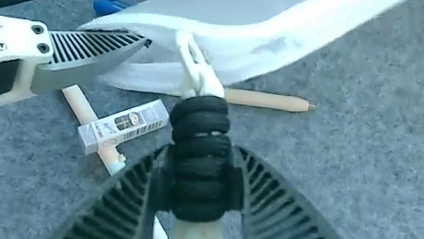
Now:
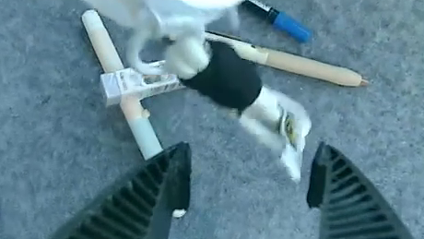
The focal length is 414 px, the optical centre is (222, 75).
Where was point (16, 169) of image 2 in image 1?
[6, 224]
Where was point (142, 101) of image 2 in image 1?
[117, 146]
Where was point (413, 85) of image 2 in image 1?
[354, 104]
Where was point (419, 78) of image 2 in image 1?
[359, 98]
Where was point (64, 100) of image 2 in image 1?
[46, 156]
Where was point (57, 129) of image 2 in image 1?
[42, 183]
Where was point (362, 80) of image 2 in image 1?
[310, 105]
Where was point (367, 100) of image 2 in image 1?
[317, 122]
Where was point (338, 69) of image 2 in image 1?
[288, 98]
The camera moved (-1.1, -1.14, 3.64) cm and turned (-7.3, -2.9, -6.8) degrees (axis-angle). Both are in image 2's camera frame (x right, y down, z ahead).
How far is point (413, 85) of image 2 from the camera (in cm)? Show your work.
Same point in image 1: (354, 104)
Lens distortion: small
Without the rotation = (354, 104) rotated by (7.3, 2.9, 6.8) degrees = (376, 68)
Parallax in x = 376 - 413 = -37 px
Pixels from centre = 376 - 222 = 154 px
Depth = (focal length * move right - pixels from centre * move ahead) / parallax = (414 * (-1.1) - 154 * 3.64) / (-37) = (-455.4 - 560.56) / (-37) = -1015.96 / (-37) = 27.5 cm
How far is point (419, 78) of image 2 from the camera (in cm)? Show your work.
Same point in image 1: (359, 98)
Lens distortion: small
Without the rotation = (359, 98) rotated by (7.3, 2.9, 6.8) degrees = (382, 63)
Parallax in x = 382 - 419 = -37 px
Pixels from centre = 382 - 222 = 160 px
Depth = (focal length * move right - pixels from centre * move ahead) / parallax = (414 * (-1.1) - 160 * 3.64) / (-37) = (-455.4 - 582.4) / (-37) = -1037.8 / (-37) = 28.0 cm
